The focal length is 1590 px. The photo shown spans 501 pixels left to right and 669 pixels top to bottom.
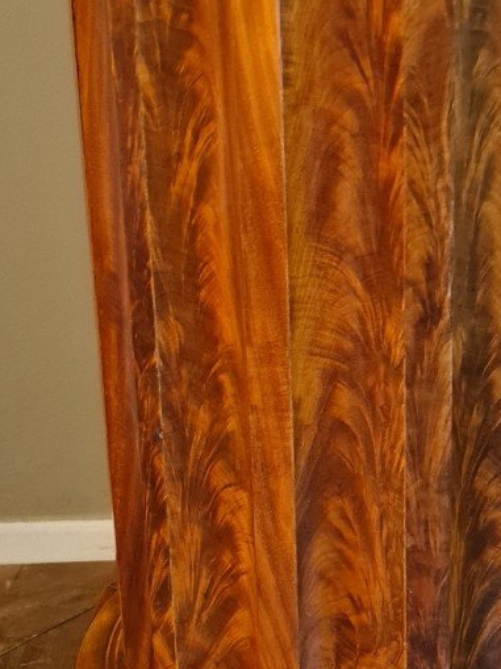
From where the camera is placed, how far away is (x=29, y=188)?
84.3 inches

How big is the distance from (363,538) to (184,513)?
0.59 ft

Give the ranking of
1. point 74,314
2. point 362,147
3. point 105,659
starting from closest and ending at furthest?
point 362,147
point 105,659
point 74,314

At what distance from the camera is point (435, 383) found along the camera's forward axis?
1.41 m

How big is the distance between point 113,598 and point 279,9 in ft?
2.89

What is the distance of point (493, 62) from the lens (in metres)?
1.34

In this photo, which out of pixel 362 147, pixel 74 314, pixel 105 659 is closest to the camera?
pixel 362 147

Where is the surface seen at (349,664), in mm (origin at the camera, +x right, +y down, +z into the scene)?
(96, 319, 1538)

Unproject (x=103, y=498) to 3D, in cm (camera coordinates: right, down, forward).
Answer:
(-21, 24, 234)

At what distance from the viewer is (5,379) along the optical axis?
2267mm

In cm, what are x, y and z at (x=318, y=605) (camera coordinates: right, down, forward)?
(7, 26, 152)

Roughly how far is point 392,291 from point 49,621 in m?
1.02

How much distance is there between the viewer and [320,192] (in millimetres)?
1364

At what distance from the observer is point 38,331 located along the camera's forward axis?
7.31ft

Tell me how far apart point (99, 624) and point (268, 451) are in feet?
1.64

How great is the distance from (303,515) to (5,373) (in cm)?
89

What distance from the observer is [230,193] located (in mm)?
1408

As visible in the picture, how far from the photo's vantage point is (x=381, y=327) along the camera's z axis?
141cm

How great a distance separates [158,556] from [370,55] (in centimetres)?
57

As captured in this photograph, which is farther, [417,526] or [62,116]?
[62,116]

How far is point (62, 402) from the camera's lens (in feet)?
7.46

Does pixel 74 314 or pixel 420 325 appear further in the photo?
pixel 74 314

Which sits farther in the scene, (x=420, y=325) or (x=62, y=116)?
(x=62, y=116)
